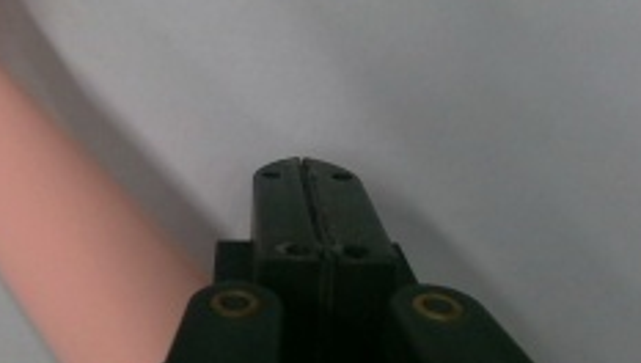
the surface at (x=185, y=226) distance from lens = 115 mm.
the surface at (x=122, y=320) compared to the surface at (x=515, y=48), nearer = The surface at (x=122, y=320).
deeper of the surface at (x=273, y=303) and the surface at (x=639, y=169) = The surface at (x=639, y=169).
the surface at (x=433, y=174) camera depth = 118 mm.
